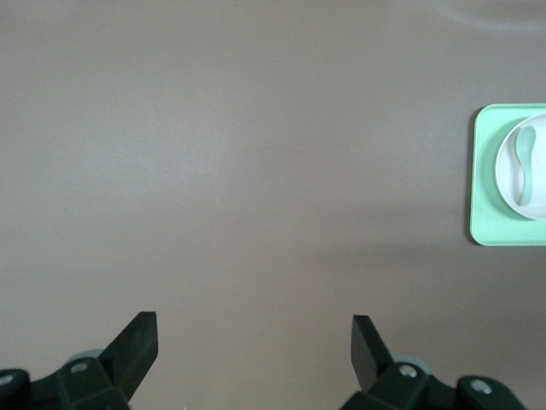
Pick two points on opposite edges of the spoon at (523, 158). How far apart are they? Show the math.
Real size ≈ 14.5 cm
Endpoints: (521, 205), (526, 127)
Apparent size = sqrt((526 - 521)^2 + (205 - 127)^2) = 78 px
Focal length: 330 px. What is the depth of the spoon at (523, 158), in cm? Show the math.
Depth = focal length * real size / apparent size = 330 * 14.5 / 78 = 61.3 cm
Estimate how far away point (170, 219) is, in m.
0.639
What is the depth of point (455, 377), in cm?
66.1
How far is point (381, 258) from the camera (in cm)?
64.4
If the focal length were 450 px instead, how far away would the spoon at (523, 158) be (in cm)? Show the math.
Depth = focal length * real size / apparent size = 450 * 14.5 / 78 = 83.7 cm
